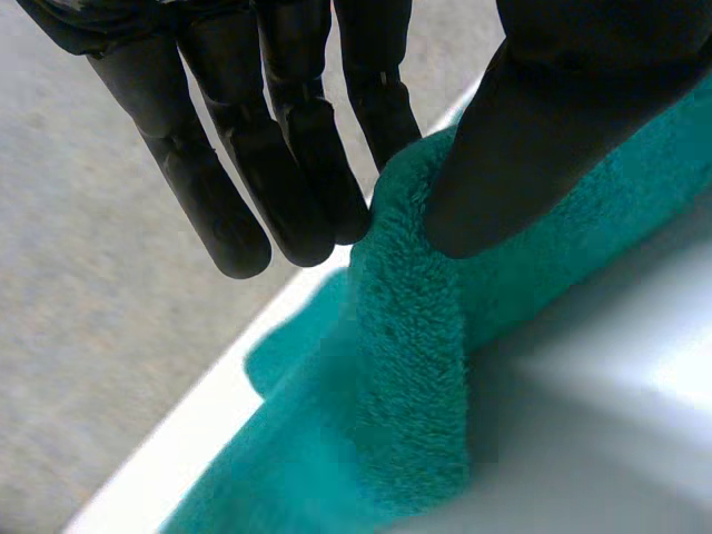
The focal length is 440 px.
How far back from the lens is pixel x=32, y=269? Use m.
About 0.583 m.

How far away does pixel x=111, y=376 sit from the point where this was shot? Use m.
About 0.624 m.

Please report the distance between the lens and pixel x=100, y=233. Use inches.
About 24.1 in.

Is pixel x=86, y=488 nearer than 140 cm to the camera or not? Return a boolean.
True

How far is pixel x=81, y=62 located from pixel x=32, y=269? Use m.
About 0.292 m.

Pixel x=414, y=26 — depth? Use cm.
About 79.1 cm.

